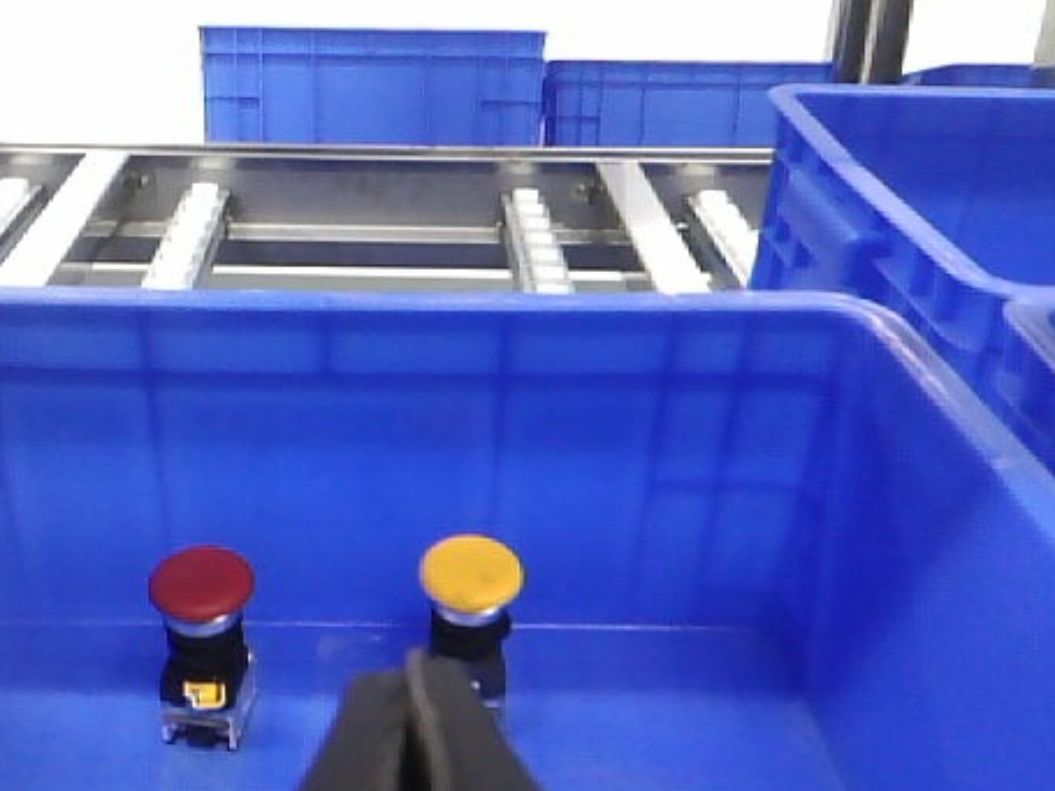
true width of the red button seen at (200,583):
4 centimeters.
width of the yellow button seen at (469,571) in scene:
4 centimeters.
the yellow button seen at (469,571) to the box seen at (824,641) straight line:
15 centimeters.
